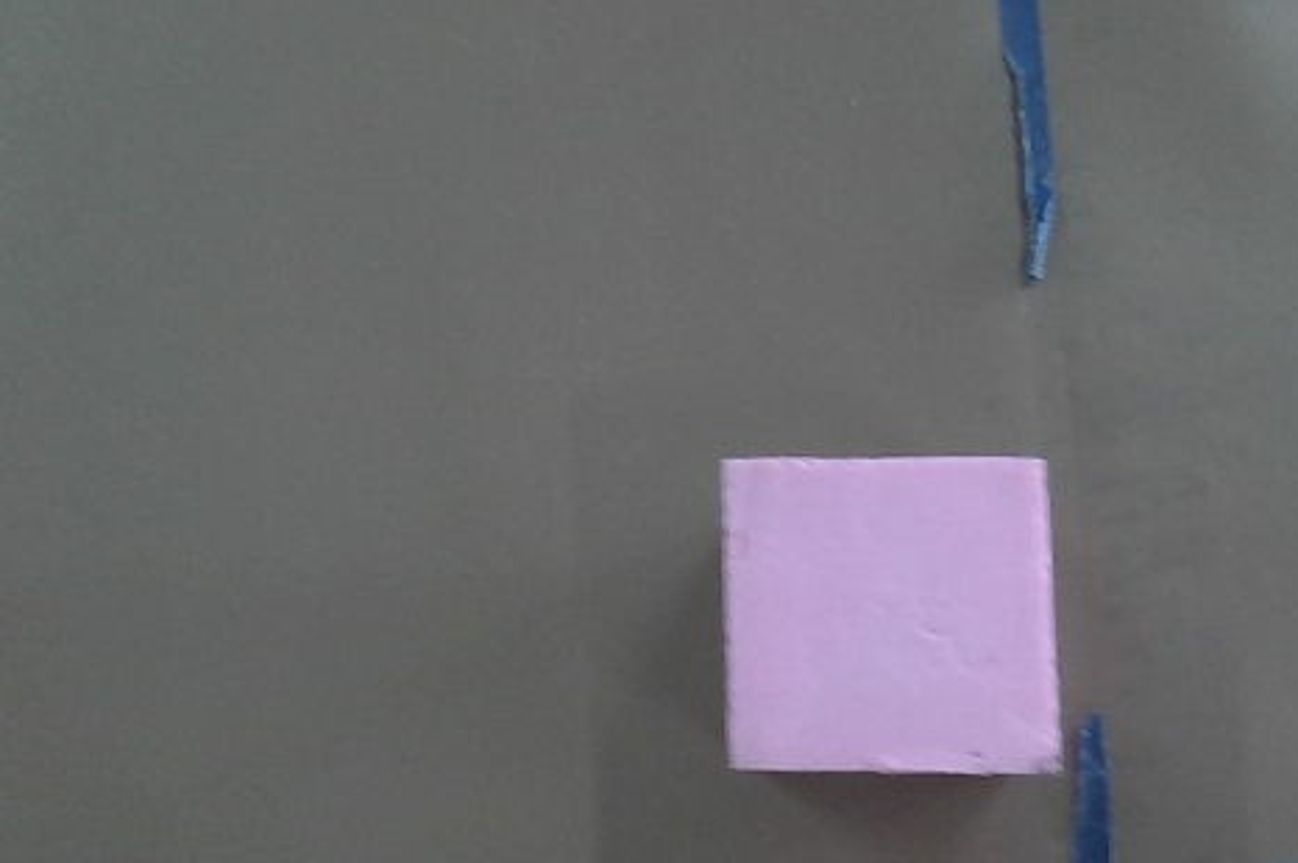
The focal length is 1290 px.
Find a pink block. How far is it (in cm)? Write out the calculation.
Location: (887, 580)
Endpoints: (724, 618), (1050, 614)
Span in pixels = √((1050 − 724)² + (618 − 614)²) = 326 px
Actual span ≈ 6.2 cm
Depth = focal length × actual span / span in pixels = 1290 × 6.2 / 326 = 24.5 cm
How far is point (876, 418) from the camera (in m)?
0.311
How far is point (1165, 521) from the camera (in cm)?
30.7
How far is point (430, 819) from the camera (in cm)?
30.1
